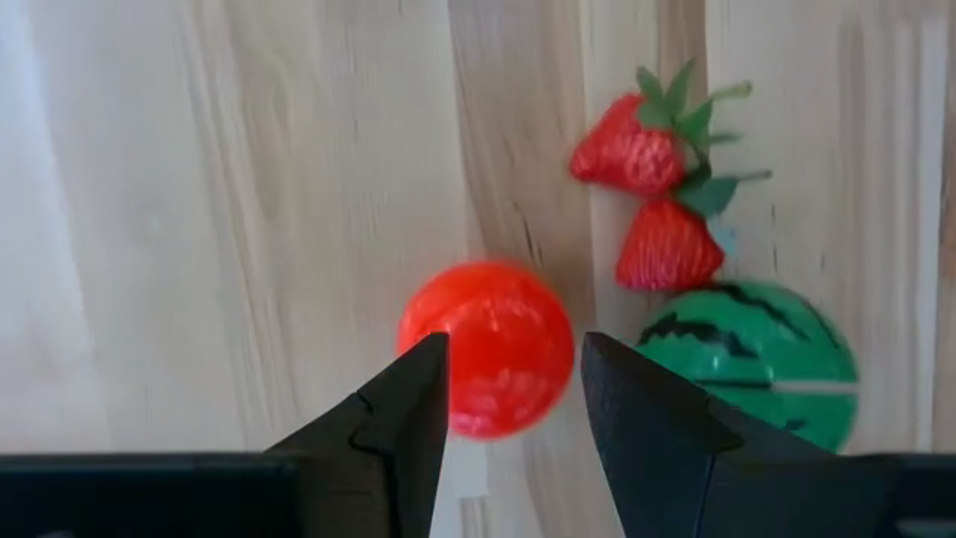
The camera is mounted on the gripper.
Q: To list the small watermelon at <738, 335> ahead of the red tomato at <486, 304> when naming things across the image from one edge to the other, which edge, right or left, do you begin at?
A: Right.
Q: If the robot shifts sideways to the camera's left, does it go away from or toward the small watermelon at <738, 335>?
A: Away from.
